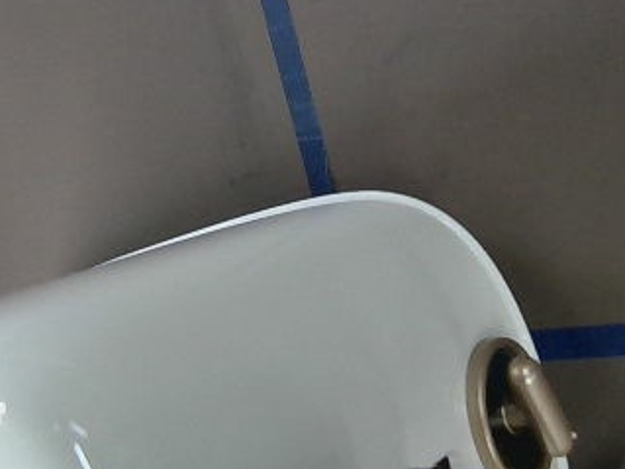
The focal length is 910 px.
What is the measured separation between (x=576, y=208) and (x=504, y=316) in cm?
3.8

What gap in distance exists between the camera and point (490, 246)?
0.270 metres

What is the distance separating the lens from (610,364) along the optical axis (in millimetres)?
260

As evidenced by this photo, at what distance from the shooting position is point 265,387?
0.175 meters

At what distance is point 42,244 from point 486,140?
20.2 cm

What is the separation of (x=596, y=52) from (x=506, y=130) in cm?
3.5

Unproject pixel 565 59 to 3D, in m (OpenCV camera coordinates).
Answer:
(0.069, -0.048, 0.243)

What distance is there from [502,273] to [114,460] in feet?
0.495

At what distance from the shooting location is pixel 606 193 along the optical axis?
24.6 centimetres

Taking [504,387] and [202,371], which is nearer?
[202,371]

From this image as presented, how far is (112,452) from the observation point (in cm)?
15.2

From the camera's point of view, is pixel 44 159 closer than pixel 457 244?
No

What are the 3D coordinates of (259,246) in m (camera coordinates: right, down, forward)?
(-0.012, 0.003, 0.205)

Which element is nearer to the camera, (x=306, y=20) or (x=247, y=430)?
(x=247, y=430)

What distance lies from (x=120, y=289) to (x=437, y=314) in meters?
0.080

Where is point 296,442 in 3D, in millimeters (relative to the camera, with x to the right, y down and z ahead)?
(-3, 39, 173)

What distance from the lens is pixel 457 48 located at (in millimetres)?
259

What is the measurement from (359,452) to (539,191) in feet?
0.355

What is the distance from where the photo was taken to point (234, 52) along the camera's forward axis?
0.990 ft

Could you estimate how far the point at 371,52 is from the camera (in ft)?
0.900

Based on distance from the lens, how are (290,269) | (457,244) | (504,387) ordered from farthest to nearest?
(457,244), (504,387), (290,269)

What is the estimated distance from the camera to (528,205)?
260mm

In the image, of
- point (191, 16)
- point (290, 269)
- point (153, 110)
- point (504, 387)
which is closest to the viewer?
point (290, 269)
